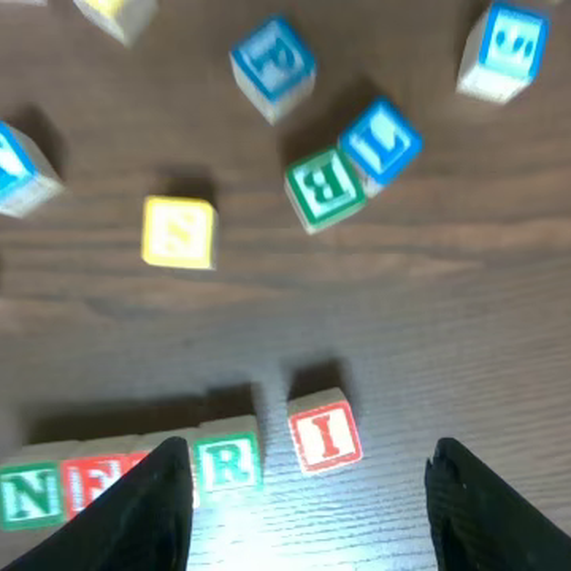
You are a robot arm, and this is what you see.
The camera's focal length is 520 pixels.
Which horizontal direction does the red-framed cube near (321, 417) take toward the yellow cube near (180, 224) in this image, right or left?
left
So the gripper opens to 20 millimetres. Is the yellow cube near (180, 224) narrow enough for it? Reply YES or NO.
NO
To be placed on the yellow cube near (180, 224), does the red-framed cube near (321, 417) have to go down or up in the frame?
up
